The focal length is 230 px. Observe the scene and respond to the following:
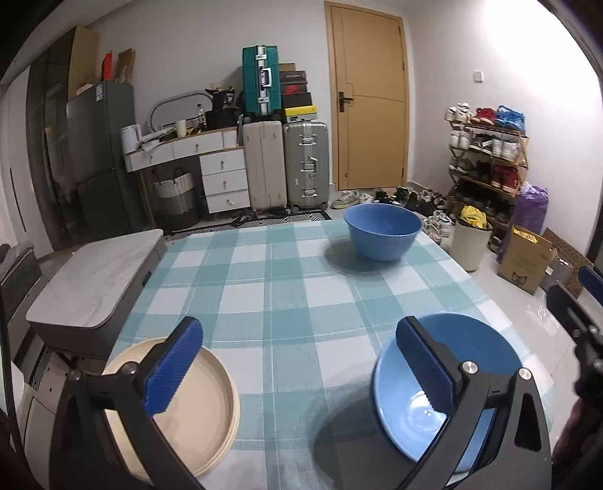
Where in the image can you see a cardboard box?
(525, 260)

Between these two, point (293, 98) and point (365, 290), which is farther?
point (293, 98)

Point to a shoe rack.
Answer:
[485, 158]

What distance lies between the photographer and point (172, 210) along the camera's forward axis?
1652 mm

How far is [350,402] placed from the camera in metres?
0.218

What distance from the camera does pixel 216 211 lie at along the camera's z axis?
175.8 cm

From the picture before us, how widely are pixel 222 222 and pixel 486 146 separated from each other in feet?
6.787

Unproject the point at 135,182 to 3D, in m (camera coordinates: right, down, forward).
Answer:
(-1.472, -0.602, 1.628)

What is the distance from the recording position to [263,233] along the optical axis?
0.596 m

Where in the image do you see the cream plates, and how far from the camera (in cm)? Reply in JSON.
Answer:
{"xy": [188, 407], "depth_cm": 19.9}

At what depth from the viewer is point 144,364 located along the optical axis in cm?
6.5

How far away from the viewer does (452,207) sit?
166.3 centimetres

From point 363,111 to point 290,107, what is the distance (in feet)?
2.923

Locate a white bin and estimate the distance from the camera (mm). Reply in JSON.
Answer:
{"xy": [471, 245], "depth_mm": 983}

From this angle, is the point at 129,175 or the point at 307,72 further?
the point at 307,72

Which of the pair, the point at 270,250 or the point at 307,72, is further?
the point at 307,72

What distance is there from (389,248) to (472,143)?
1544 mm

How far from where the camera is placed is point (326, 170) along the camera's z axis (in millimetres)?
1740

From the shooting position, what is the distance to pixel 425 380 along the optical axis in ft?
0.240

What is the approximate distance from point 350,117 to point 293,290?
85.77 inches

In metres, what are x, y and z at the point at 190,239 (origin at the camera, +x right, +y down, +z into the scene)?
(-0.301, -0.030, 0.590)

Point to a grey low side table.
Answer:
(94, 286)
